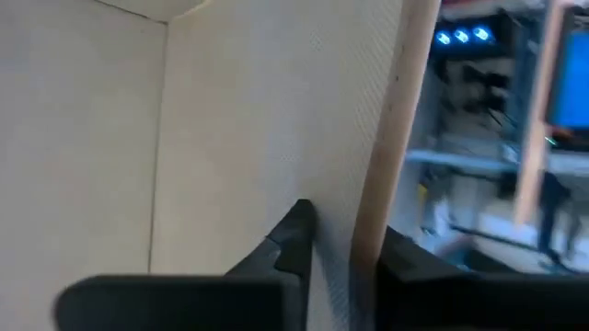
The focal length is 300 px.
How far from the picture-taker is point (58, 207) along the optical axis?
7.70 inches

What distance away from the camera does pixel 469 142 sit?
283.4cm

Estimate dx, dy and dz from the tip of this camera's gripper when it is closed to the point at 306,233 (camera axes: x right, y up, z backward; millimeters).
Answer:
(-7, 1, 31)

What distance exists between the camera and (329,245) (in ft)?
0.304

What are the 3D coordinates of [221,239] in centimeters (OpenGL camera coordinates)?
(-3.8, -3.9, -15.7)

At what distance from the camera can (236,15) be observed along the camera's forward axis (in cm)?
15.2

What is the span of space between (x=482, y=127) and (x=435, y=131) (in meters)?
0.538

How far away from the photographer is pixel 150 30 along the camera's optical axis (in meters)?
0.215

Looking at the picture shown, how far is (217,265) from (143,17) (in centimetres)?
17.9

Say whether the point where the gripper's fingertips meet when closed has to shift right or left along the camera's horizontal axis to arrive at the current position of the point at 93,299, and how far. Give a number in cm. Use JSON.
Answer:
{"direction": "left", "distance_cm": 3.3}

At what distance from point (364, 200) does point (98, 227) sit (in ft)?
0.691

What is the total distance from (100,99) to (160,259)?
123 mm

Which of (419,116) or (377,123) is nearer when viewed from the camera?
(377,123)

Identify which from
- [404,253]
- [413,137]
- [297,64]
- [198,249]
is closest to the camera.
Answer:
[404,253]

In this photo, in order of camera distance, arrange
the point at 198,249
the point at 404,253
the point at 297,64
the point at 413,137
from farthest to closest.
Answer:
the point at 413,137 → the point at 198,249 → the point at 297,64 → the point at 404,253

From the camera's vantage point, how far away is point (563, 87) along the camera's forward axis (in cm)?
164.9

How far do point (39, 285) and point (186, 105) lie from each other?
0.501 ft

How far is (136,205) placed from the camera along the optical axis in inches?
8.96

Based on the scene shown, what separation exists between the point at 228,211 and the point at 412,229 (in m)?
2.885

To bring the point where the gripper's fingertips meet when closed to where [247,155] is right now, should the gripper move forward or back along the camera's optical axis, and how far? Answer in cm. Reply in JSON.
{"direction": "forward", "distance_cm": 3.0}

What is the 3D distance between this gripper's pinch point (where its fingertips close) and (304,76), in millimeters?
51

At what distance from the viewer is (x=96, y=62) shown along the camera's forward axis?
19.7cm

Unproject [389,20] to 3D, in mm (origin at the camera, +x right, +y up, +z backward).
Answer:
(26, 39, -79)

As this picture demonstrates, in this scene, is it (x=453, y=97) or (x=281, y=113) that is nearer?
(x=281, y=113)

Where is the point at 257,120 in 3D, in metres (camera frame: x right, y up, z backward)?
(-0.016, 0.020, -0.134)

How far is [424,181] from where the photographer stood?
274.0 cm

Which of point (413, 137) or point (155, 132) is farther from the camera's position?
point (413, 137)
